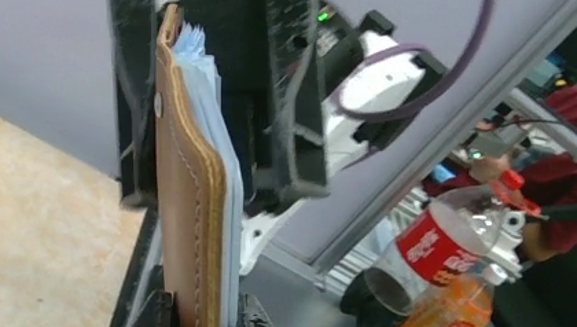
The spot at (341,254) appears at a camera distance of 101.1 cm.
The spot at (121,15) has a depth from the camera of 25.8 cm.
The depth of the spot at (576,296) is 264.9 cm.
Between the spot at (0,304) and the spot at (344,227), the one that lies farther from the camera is the spot at (344,227).
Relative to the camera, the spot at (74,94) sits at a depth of 87.4 cm.
